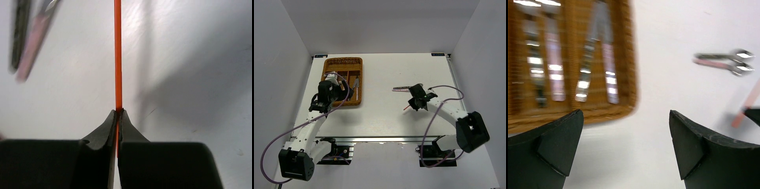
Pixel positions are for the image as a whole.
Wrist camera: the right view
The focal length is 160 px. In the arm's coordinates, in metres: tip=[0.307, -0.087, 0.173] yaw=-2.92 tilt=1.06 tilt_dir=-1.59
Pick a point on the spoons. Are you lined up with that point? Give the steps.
Spoons: at (721, 56)
Going straight down, the gripper lands at: (602, 114)
Error right in the image ~ 0.358 m
Error up in the image ~ 0.171 m
Image right, in the arm's axes = (cos(yaw), sin(yaw)) = (cos(-2.92), sin(-2.92)) = (-0.976, -0.220)
Image up, in the arm's axes = (-sin(yaw), cos(yaw)) = (0.220, -0.976)
Move = error right * image right + error up * image up = 0.358 * (-0.976, -0.220) + 0.171 * (0.220, -0.976) = (-0.312, -0.246) m
Goal = tip + move = (0.307, -0.087) + (-0.312, -0.246) = (-0.005, -0.333) m
Length of the move = sqrt((-0.312)**2 + (-0.246)**2) = 0.397 m
Lined up (within 0.02 m)? 0.397 >= 0.02, so no
